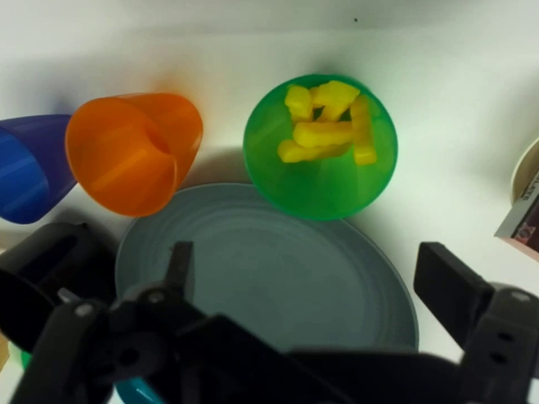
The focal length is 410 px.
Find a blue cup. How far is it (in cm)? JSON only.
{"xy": [16, 167], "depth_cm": 35.1}
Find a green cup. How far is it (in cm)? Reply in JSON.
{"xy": [320, 189], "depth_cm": 24.7}
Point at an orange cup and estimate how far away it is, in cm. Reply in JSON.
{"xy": [133, 138], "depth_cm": 31.7}
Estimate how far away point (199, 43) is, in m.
0.290
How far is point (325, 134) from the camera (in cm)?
24.3
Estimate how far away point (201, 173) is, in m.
0.340
